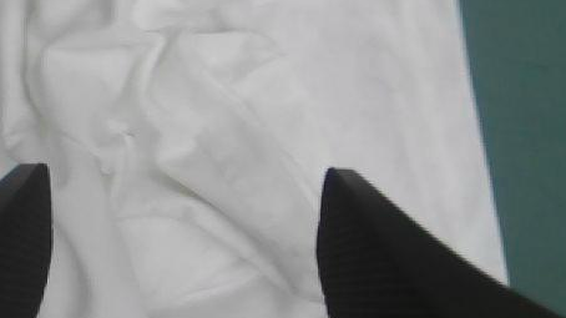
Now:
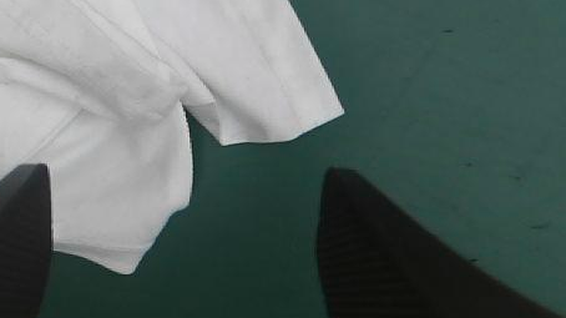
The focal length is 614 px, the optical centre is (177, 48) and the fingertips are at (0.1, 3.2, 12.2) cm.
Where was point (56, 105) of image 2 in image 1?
[223, 252]
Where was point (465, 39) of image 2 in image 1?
out of view
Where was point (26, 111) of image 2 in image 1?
[193, 253]
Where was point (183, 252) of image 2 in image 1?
out of view
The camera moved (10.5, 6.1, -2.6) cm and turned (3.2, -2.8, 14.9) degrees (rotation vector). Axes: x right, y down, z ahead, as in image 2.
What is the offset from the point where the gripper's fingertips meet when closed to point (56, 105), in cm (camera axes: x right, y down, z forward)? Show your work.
Same point in image 1: (223, 252)
Lens distortion: small
Corrected for the turn = (223, 252) rotated by (-3.2, 2.8, -14.9) degrees = (311, 269)
Shift in x = 311 - 56 = 255 px
Pixels from centre = 311 - 177 = 134 px
Depth = (focal length × move right - pixels from centre × move ahead) / shift = (614 × 10.5 - 134 × (-2.6)) / 255 = (6447 - (-348.4)) / 255 = 6795.4 / 255 = 26.6 cm
Right of the camera = (x - centre x) × depth / focal length = (56 - 177) × 26.6 / 614 = -5.2 cm
Down from the camera = (y - centre y) × depth / focal length = (105 - 48) × 26.6 / 614 = 2.5 cm
Offset = (right, down, depth) - fingertips = (-5.2, 2.5, 26.6) - (0.1, 3.2, 12.2) = (-5.3, -0.7, 14.4) cm
Between the fingers? no
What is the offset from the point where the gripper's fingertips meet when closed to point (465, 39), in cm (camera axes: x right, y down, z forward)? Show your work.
Same point in image 1: out of view, so can't triangulate
Estimated depth ≈ 25.9 cm
Right of the camera = (x - centre x) × depth / focal length = (465 - 177) × 25.9 / 614 = 12.1 cm
Down from the camera = (y - centre y) × depth / focal length = (39 - 48) × 25.9 / 614 = -0.4 cm
Offset = (right, down, depth) - fingertips = (12.1, -0.4, 25.9) - (0.1, 3.2, 12.2) = (12.0, -3.6, 13.7) cm
Between the fingers? no
